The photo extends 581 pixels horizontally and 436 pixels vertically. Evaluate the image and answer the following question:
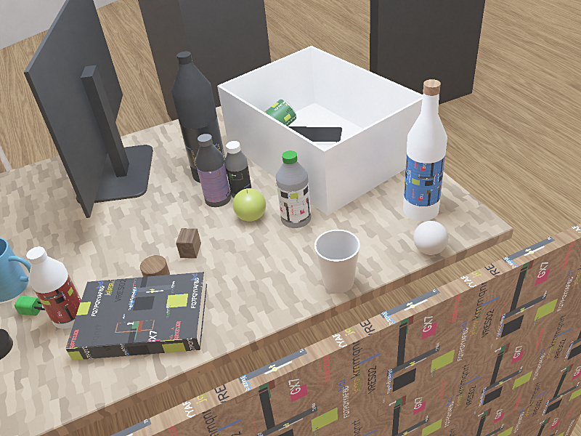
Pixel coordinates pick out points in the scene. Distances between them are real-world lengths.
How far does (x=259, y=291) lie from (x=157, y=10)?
5.467ft

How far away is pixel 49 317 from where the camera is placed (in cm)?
106.8

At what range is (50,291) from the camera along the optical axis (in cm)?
97.7

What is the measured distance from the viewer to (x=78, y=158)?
113.0cm

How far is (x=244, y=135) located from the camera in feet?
4.492

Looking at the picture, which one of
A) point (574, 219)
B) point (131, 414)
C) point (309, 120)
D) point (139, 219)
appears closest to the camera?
point (139, 219)

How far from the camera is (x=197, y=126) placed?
4.079ft

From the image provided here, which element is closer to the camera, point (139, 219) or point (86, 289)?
point (86, 289)

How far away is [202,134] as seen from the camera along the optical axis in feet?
4.125

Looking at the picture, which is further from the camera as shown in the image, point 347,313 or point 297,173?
point 347,313

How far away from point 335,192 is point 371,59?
1.609 metres

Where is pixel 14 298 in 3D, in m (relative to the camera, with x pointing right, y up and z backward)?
(-0.551, -0.160, -1.113)

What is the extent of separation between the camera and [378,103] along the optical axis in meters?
1.369

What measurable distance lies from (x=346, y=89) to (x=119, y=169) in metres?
0.610

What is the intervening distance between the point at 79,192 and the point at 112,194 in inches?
8.60

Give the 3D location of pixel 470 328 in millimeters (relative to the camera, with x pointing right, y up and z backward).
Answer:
(236, -144, -727)

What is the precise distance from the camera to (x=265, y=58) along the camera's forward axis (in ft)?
7.102
